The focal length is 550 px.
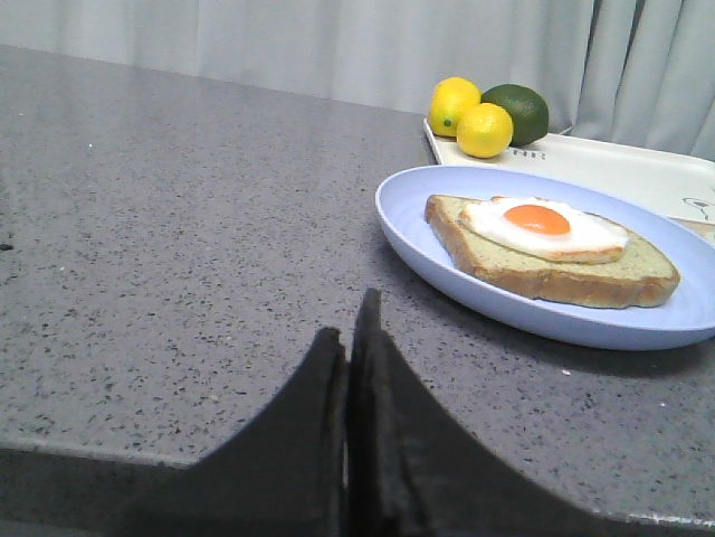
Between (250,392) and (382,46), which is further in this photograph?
(382,46)

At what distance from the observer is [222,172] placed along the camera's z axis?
0.437 meters

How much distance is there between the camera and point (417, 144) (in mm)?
613

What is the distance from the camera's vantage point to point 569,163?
0.632 metres

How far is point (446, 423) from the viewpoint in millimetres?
82

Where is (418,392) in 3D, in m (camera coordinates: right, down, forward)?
(0.010, 0.025, 0.093)

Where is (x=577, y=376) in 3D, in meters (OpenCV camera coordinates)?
(0.104, 0.063, 0.263)

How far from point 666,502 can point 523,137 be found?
500 millimetres

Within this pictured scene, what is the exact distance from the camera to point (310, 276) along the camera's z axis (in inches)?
12.14

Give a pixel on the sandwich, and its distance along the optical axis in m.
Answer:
(547, 248), 0.317 m

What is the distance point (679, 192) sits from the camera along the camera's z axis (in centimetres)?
59.1

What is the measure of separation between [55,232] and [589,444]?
29.1 cm

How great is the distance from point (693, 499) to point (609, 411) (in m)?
0.047

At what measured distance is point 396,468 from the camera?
70mm

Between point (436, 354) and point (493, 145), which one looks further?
point (493, 145)

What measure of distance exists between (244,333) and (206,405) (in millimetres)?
47

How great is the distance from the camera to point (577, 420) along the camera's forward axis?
23.4 centimetres

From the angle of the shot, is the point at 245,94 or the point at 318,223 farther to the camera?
the point at 245,94
